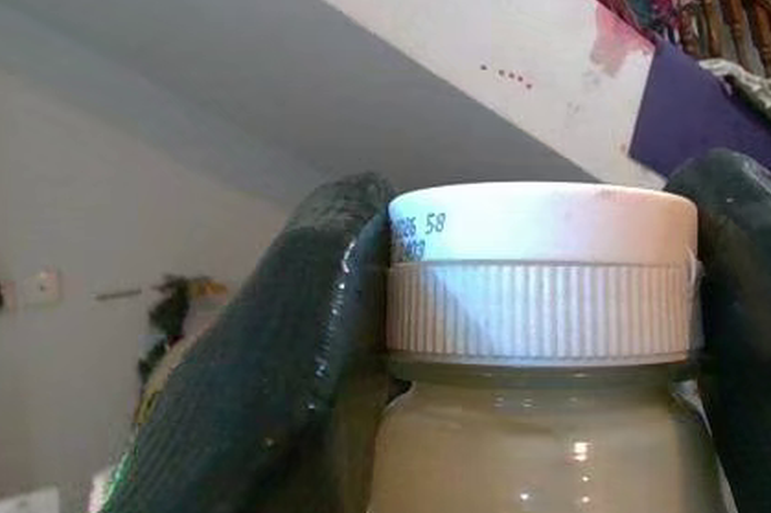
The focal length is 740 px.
Question: Estimate the actual length of the white cap. Give it in millimetres. Answer in a sentence.
Answer: Judging from the image, the white cap is about 31mm long.

Question: Do you know how wide the white cap is in millimetres? Answer in a sentence.
Answer: A grasp on the white cap requires a jaw opening of about 18mm.

Question: What's the length of the vector from the white cap at (514,273) to the jar at (547,469) in millimetres? Answer in a sentence.
Answer: distance from the white cap at (514,273) to the jar at (547,469) is roughly 20mm

